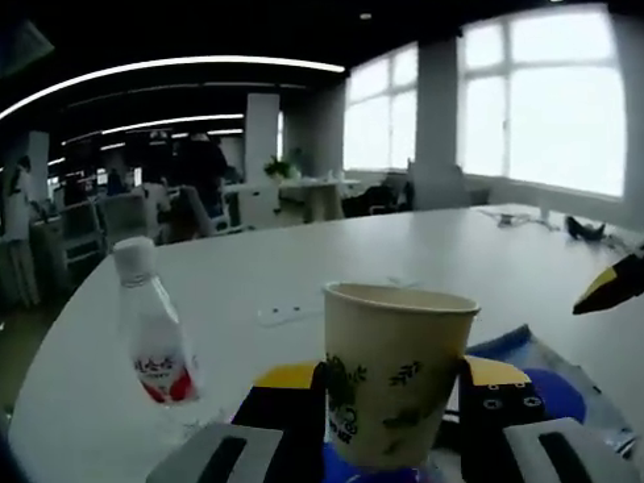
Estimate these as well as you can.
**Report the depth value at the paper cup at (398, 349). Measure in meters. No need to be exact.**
About 0.09 meters.

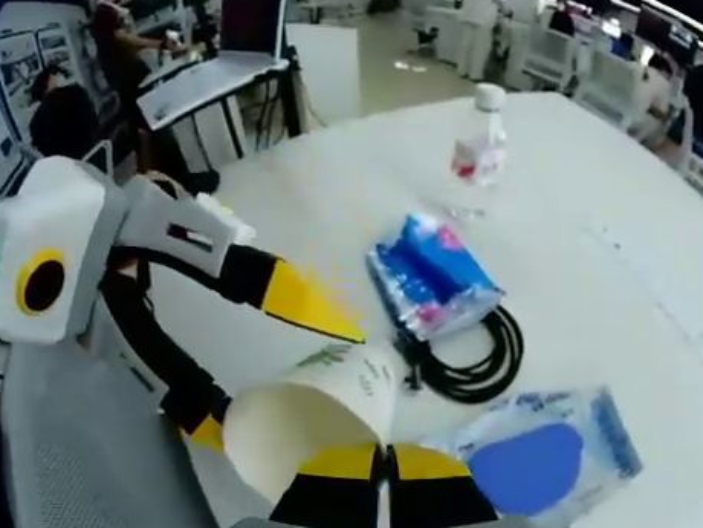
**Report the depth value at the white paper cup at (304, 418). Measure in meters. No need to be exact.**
About 0.11 meters.

